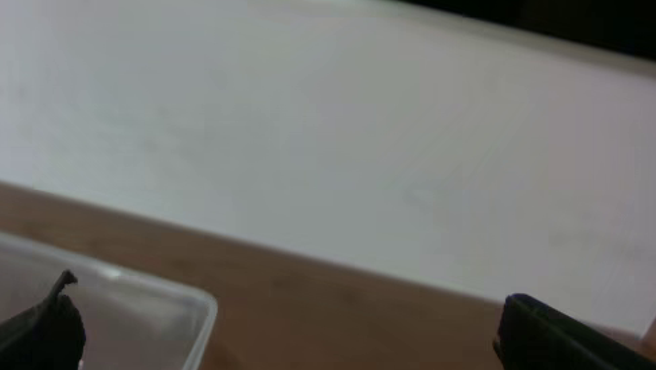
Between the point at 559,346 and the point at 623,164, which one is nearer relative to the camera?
the point at 559,346

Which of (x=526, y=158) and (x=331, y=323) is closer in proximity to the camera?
(x=331, y=323)

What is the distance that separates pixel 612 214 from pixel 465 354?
1.015ft

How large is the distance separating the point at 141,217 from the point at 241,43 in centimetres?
29.2

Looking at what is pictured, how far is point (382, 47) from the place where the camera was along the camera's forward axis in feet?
1.865

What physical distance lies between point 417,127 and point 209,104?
285 mm

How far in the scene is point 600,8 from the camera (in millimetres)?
604

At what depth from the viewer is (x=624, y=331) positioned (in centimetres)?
70.3

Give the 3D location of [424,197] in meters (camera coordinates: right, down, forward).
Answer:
(0.134, 0.017, 0.634)

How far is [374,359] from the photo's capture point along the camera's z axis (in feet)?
1.549

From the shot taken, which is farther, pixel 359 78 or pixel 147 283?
pixel 359 78

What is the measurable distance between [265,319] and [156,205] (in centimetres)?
26.0

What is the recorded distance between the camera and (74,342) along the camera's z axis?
9.0cm

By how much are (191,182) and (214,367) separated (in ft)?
0.970

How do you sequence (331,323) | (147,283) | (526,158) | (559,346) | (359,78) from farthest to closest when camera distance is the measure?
1. (526,158)
2. (359,78)
3. (331,323)
4. (147,283)
5. (559,346)

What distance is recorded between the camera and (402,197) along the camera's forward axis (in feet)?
2.075

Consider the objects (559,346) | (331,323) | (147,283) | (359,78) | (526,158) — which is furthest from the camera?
(526,158)

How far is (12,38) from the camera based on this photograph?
54.6 cm

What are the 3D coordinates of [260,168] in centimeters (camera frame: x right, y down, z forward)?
(-9.7, -2.3, 61.3)

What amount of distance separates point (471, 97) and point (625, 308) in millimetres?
406

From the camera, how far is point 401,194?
2.071 feet

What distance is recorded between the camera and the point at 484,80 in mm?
586

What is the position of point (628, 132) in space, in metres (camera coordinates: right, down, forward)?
(0.398, -0.071, 0.615)
